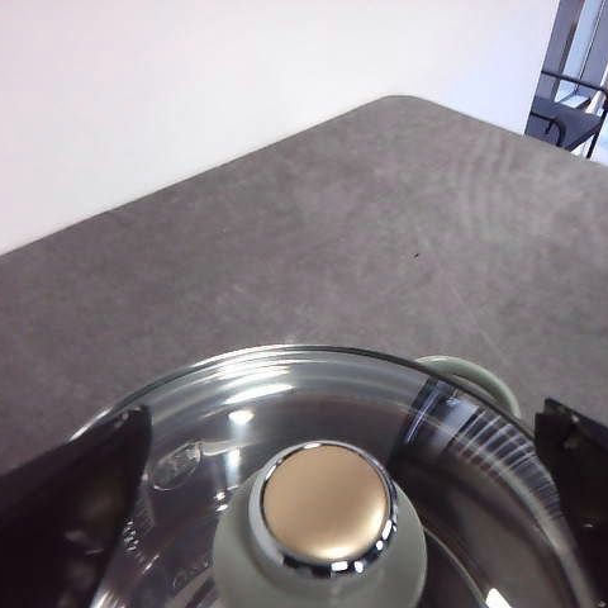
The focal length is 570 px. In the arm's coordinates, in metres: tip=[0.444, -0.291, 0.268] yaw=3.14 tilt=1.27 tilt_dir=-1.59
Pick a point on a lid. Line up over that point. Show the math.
Lid: at (228, 412)
Spot straight below the gripper: (338, 545)
Offset right in the picture ≈ -0.050 m
Offset up in the picture ≈ 0.091 m
Picture right, in the arm's axes = (cos(yaw), sin(yaw)) = (cos(3.14), sin(3.14)) = (-1.000, 0.002)
Picture up, in the arm's axes = (-sin(yaw), cos(yaw)) = (-0.002, -1.000)
Move = offset right × picture right + offset up × picture up = -0.050 × (-1.000, 0.002) + 0.091 × (-0.002, -1.000) = (0.050, -0.091) m
Goal = tip + move = (0.444, -0.291) + (0.050, -0.091) = (0.494, -0.382) m
Length of the move = √(0.050² + (-0.091)²) = 0.104 m
Lined up already (within 0.02 m)? 0.104 ≥ 0.02, so no
